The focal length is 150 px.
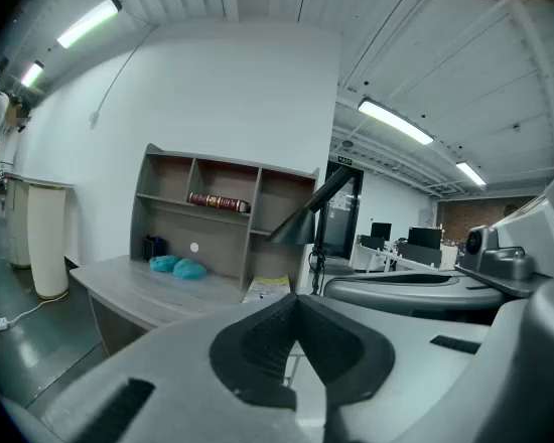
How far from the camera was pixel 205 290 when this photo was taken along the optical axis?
1.878ft

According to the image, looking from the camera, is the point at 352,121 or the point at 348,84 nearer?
the point at 348,84

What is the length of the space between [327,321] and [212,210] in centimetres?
76.2

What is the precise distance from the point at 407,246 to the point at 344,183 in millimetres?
2380

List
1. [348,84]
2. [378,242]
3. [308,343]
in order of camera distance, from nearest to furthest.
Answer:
[308,343], [348,84], [378,242]

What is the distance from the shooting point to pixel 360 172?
127.71 inches

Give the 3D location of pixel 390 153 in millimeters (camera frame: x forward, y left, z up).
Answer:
(2478, -2313, 1432)

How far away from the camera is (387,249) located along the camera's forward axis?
2.413m

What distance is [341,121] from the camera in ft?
7.170

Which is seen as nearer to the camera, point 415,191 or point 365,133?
point 365,133

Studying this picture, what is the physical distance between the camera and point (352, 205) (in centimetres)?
324.0

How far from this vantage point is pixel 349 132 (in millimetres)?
2333

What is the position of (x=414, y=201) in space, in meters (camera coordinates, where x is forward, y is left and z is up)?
(3.279, -3.863, 0.563)

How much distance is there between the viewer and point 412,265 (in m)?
1.560

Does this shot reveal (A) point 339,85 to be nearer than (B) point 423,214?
Yes

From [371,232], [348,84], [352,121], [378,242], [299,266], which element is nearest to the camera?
[299,266]

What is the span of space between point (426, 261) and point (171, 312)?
2646 millimetres

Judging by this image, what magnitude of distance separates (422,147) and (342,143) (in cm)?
161.5

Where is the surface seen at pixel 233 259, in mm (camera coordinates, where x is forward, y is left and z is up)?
(768, 227, -194)

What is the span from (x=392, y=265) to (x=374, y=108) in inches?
102.63

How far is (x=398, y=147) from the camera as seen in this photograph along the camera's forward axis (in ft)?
7.507

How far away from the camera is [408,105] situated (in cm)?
130.6

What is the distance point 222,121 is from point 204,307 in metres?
0.921
